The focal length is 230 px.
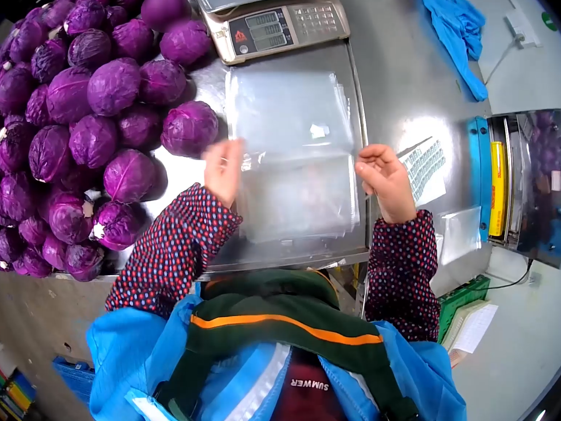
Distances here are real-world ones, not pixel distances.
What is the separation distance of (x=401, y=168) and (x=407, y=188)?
2.9cm

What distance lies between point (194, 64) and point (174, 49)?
0.090m

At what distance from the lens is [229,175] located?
0.329m

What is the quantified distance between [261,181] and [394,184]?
285 millimetres

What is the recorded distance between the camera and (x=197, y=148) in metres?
0.370

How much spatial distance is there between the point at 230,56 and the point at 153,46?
217mm

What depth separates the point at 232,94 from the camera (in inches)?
17.33

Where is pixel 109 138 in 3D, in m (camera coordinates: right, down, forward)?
(-0.310, -0.136, 0.306)

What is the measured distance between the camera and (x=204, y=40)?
354mm

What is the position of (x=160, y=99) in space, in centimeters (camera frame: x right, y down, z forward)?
(-23.3, -22.3, 36.0)

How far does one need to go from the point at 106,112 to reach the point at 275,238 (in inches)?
17.21

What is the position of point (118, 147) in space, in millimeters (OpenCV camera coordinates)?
(-324, -130, 353)

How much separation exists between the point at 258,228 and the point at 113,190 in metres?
0.321

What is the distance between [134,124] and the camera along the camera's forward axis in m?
0.342

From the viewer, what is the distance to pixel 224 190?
0.326 meters

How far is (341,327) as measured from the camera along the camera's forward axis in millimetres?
240

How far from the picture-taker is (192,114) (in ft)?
1.131

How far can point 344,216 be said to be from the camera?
1.704ft
